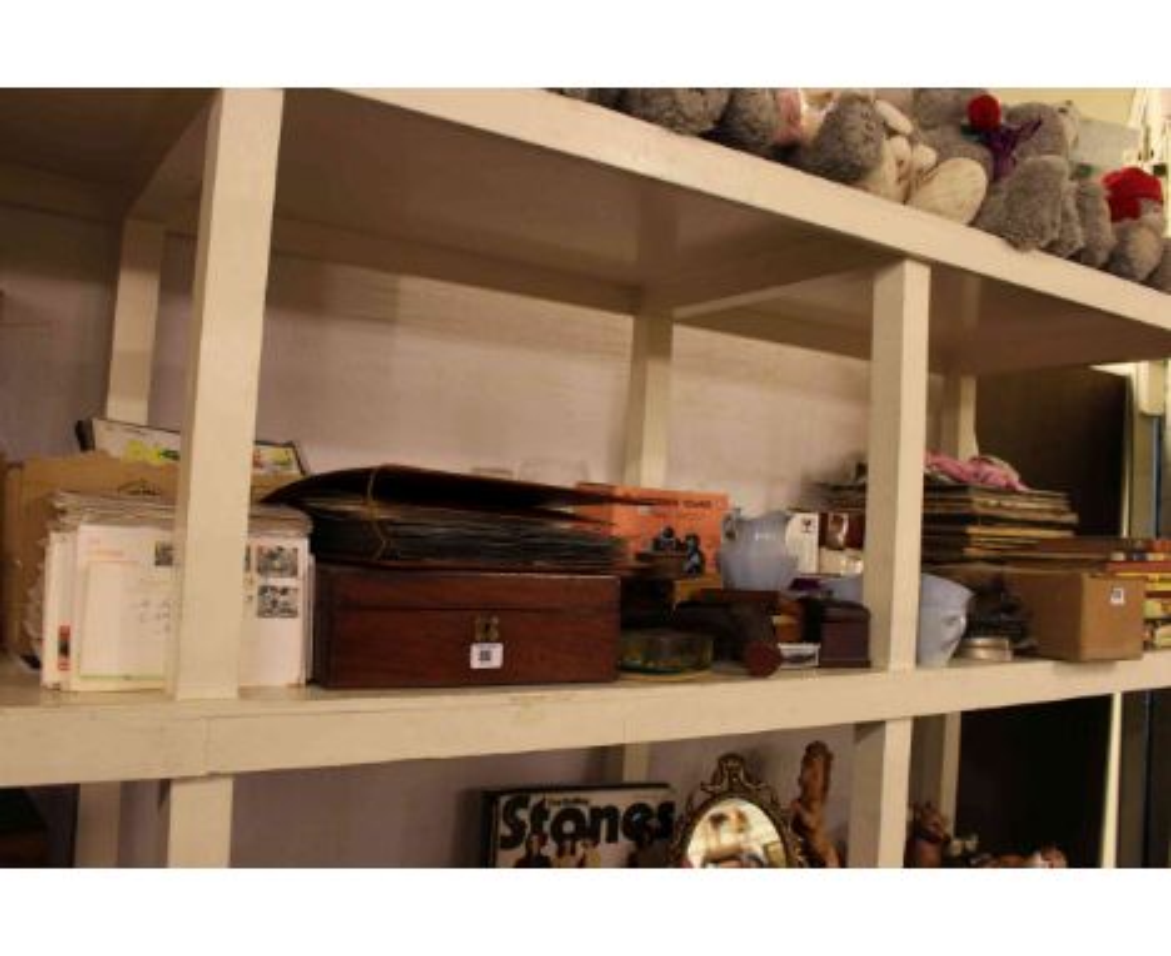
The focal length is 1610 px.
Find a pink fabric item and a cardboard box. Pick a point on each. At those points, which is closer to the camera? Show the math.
Pink fabric item: pixel (974, 471), depth: about 269.8 cm
Cardboard box: pixel (664, 516), depth: about 237.7 cm
Depths: 237.7 < 269.8
Closer to the camera: cardboard box
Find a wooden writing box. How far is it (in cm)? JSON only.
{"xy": [461, 629], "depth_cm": 177.1}
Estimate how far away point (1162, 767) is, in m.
3.45
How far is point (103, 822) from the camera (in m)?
2.11
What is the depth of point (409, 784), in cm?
247.5
